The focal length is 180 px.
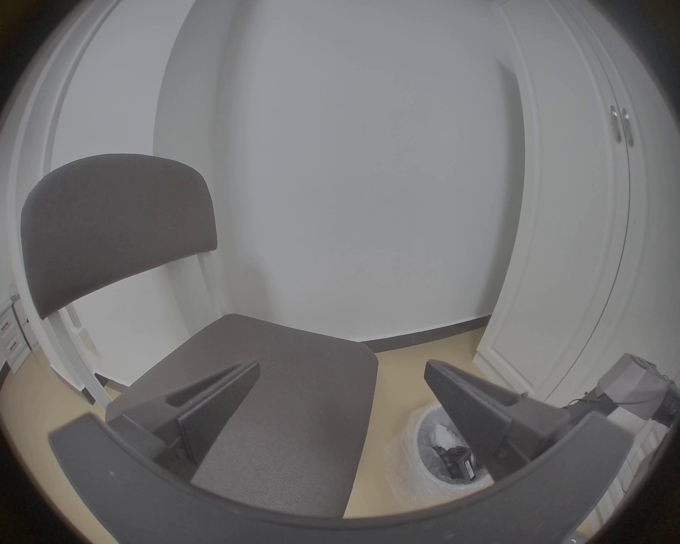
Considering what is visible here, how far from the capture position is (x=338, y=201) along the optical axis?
0.576 m

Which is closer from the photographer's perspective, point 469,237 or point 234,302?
point 234,302

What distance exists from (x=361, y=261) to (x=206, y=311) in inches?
20.31

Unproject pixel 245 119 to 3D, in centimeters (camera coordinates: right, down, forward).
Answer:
(-29.6, -47.8, 42.4)

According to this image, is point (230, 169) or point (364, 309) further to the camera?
point (364, 309)

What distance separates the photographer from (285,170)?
511 millimetres

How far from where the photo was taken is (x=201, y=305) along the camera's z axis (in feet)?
1.236

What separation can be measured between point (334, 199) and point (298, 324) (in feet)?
1.626

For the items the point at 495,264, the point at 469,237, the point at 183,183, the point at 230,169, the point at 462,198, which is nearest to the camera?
the point at 183,183

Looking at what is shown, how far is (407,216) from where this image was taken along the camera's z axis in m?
0.633

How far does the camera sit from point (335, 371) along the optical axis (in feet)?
0.887

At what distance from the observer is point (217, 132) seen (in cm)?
41.9

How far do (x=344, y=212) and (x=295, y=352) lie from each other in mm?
459

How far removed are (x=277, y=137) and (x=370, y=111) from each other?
31.4cm

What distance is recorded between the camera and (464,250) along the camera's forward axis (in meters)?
0.732

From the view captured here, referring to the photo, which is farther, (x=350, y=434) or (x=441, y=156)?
(x=441, y=156)

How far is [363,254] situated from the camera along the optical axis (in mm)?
659

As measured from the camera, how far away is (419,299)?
0.782 meters

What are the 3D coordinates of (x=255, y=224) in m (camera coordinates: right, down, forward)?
(-0.277, -0.159, 0.553)

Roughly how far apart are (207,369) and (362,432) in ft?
0.859

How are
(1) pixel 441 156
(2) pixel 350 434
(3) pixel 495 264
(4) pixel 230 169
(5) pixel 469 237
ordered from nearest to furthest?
1. (2) pixel 350 434
2. (4) pixel 230 169
3. (1) pixel 441 156
4. (5) pixel 469 237
5. (3) pixel 495 264

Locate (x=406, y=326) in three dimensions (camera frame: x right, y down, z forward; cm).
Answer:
(31.9, 25.5, 82.8)

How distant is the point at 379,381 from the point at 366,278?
44.4 cm
